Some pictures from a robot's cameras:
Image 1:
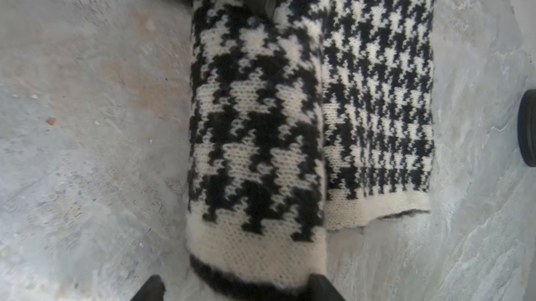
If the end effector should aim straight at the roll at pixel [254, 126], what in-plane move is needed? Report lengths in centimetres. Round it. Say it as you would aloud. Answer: Right by one centimetre and up by five centimetres
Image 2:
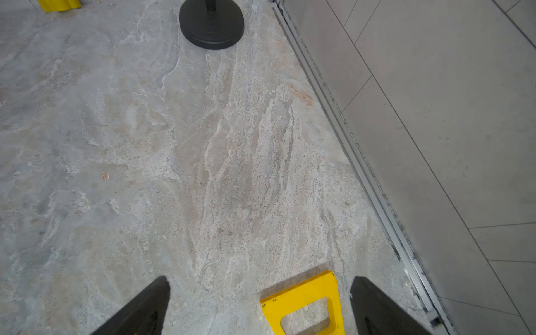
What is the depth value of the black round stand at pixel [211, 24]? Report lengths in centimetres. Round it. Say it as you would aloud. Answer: Thirty-four centimetres
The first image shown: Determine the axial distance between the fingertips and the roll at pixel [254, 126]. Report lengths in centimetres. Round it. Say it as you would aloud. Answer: Three centimetres
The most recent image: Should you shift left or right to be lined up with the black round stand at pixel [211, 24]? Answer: Left
